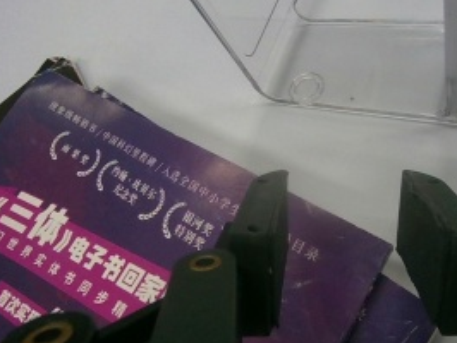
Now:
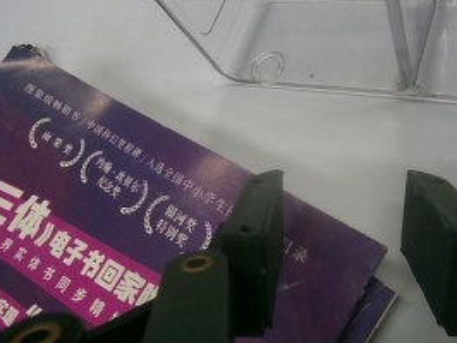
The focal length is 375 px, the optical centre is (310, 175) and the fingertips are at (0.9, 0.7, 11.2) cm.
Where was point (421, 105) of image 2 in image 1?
out of view
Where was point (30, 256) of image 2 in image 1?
[50, 261]
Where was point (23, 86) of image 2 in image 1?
[48, 104]
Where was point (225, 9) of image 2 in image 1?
[268, 29]
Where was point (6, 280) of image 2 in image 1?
[27, 285]
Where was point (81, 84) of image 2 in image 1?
[100, 100]
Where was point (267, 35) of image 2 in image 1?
[304, 56]
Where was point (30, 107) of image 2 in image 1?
[52, 122]
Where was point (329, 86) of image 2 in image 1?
[370, 110]
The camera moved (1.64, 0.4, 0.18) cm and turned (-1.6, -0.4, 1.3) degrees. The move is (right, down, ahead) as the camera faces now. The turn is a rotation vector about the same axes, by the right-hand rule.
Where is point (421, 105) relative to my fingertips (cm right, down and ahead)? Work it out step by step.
Match in image 1: out of view, so can't triangulate
Depth by eye ≈ 13.2 cm
Right of the camera = (x - centre x) · depth / focal length = (421 - 310) · 13.2 / 375 = 3.9 cm
Down from the camera = (y - centre y) · depth / focal length = (105 - 175) · 13.2 / 375 = -2.5 cm
From the fingertips = (right, down, depth) - fingertips = (3.9, -2.5, 13.2) - (0.9, 0.7, 11.2) = (3.0, -3.2, 2.0) cm
Between the fingers? no
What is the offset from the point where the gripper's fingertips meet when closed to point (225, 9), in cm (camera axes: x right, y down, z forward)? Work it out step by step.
Match in image 1: (268, 29)
Lens distortion: small
Corrected for the turn = (268, 29) rotated by (1.6, 0.4, -1.3) degrees = (267, 18)
Disparity in x = 267 - 225 = 42 px
Pixels from centre = 267 - 310 = -43 px
Depth = (focal length · move right - pixels from centre · move ahead) / disparity = (375 · 1.64 - (-43) · 0.18) / 42 = (615 - (-7.74)) / 42 = 622.74 / 42 = 14.8 cm
Right of the camera = (x - centre x) · depth / focal length = (225 - 310) · 14.8 / 375 = -3.4 cm
Down from the camera = (y - centre y) · depth / focal length = (9 - 175) · 14.8 / 375 = -6.6 cm
From the fingertips = (right, down, depth) - fingertips = (-3.4, -6.6, 14.8) - (0.9, 0.7, 11.2) = (-4.3, -7.3, 3.6) cm
Between the fingers? no
